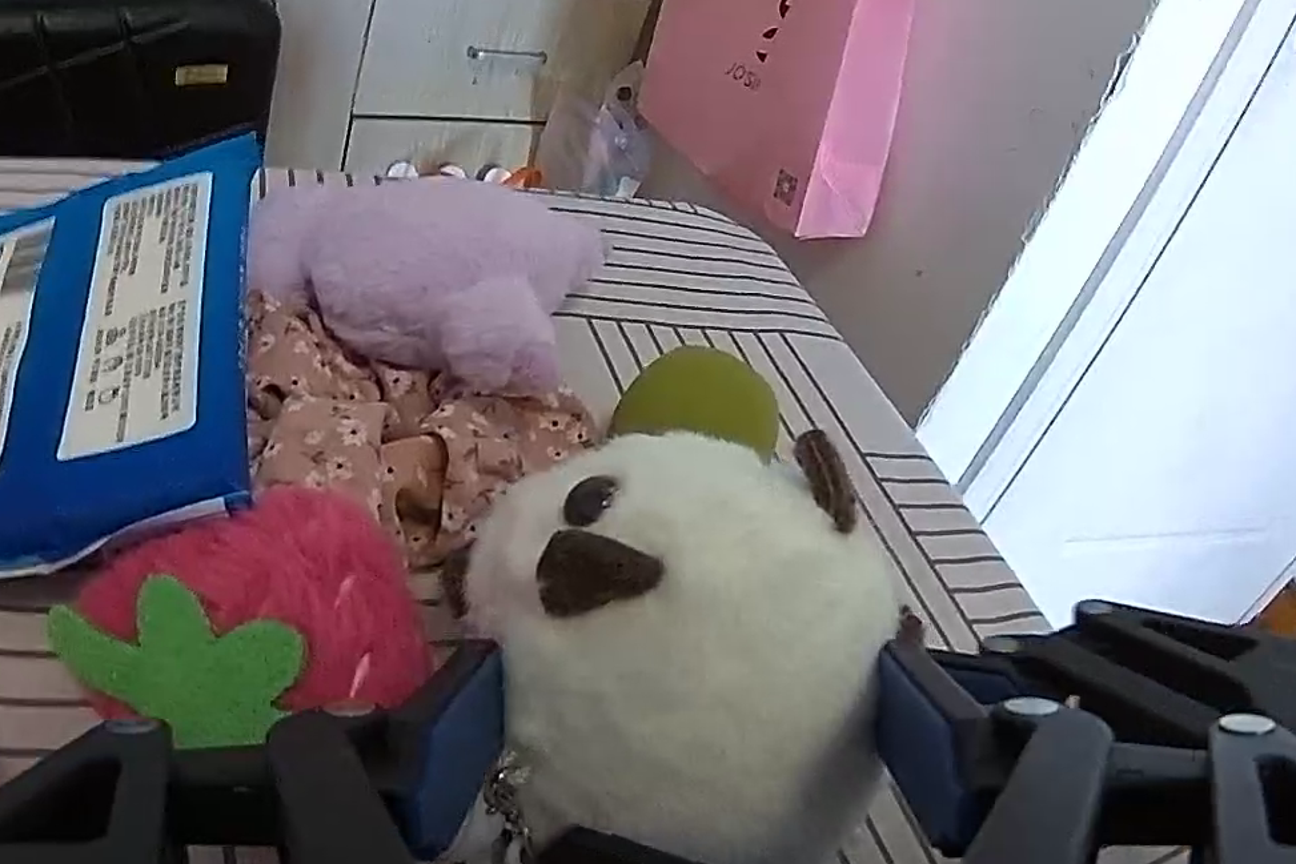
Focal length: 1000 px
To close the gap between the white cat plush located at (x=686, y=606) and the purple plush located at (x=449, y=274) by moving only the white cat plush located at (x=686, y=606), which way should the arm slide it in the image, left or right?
Left

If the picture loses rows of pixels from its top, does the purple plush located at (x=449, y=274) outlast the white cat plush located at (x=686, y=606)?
No

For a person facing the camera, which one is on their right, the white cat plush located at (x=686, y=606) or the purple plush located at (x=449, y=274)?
The purple plush

